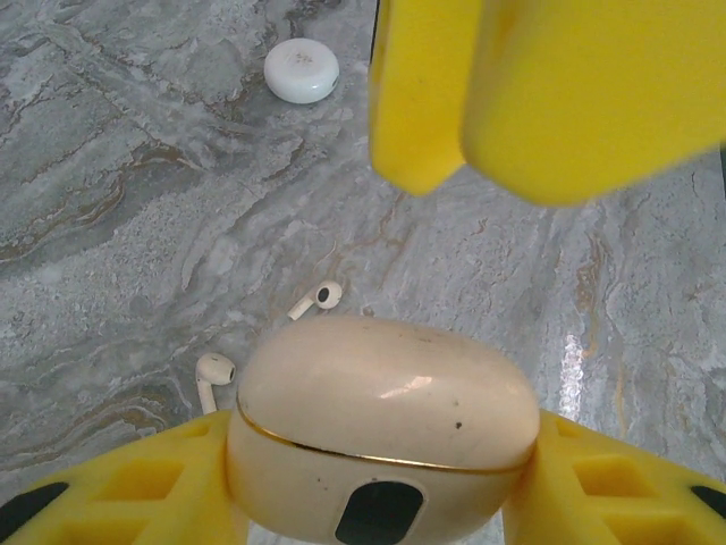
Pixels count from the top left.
Work out how far the spot at pixel <418, 337> is from the camera's viewpoint. Tell me briefly. Roughly 0.073 m.
If you stretched a string from the spot at pixel <418, 337> straight to the spot at pixel <22, 436>, how long would it be? Tell me briefly. Close to 0.226 m.
Guess how far the spot at pixel <152, 323> is from the lens. Tell me briefly. Close to 0.232 m.
The spot at pixel <22, 436> vs the spot at pixel <69, 174>: is the first one nearer the camera? Yes
Is the spot at pixel <313, 137> more distant from the camera than 0.2 m? Yes
